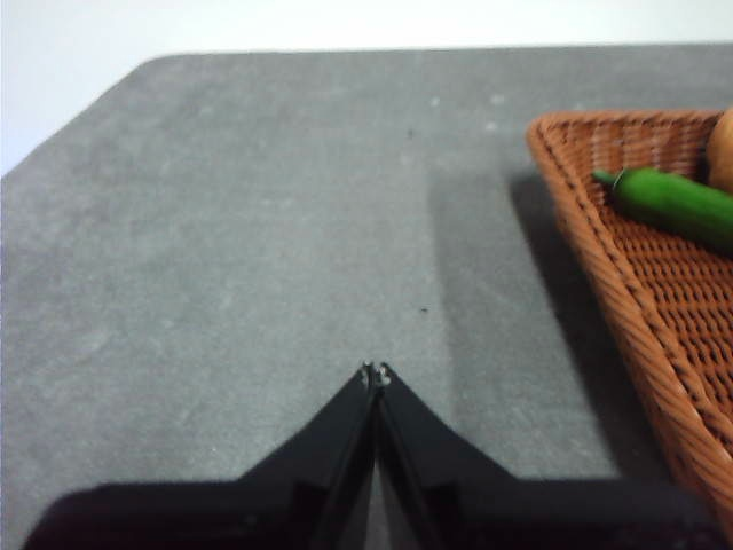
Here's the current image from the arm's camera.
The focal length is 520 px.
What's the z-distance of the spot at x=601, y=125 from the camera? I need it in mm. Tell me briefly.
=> The spot at x=601, y=125 appears at a camera distance of 343mm.
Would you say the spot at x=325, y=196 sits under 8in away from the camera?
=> No
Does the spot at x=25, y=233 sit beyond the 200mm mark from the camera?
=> Yes
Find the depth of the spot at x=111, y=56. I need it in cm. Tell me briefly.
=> The spot at x=111, y=56 appears at a camera distance of 68.1cm.
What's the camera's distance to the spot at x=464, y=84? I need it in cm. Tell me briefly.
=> The spot at x=464, y=84 lies at roughly 57.4cm from the camera.
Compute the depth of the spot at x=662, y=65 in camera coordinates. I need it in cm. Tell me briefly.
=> From the lens, the spot at x=662, y=65 is about 59.8cm away.
